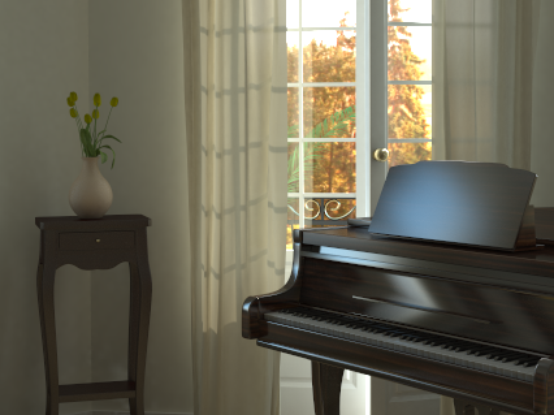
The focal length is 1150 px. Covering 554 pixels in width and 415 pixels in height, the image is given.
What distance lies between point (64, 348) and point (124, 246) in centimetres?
75

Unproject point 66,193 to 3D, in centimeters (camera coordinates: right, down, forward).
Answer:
(-106, -7, 584)

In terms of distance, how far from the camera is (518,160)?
212 inches

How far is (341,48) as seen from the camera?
598cm

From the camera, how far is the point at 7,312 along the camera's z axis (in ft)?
18.7

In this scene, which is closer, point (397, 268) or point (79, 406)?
point (397, 268)

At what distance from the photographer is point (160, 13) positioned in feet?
19.0

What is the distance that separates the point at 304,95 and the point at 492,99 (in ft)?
3.48

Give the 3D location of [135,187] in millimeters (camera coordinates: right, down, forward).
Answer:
(-718, -101, 5877)

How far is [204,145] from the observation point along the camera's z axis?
563 centimetres

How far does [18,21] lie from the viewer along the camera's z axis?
5.63 m

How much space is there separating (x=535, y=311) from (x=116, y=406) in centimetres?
297

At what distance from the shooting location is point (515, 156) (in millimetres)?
5400

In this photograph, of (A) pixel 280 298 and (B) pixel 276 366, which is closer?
(A) pixel 280 298

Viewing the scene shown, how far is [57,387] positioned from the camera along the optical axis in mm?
5462

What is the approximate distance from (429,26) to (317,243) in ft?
5.79

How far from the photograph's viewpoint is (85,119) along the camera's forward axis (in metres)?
5.56

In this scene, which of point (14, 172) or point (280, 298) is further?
point (14, 172)

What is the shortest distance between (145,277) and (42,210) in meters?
0.68

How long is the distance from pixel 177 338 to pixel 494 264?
2.55 metres

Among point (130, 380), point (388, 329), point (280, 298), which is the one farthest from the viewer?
point (130, 380)

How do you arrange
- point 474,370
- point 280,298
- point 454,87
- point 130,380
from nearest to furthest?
point 474,370 → point 280,298 → point 454,87 → point 130,380

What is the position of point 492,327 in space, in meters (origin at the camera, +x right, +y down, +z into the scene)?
(0.69, 0.38, 3.72)
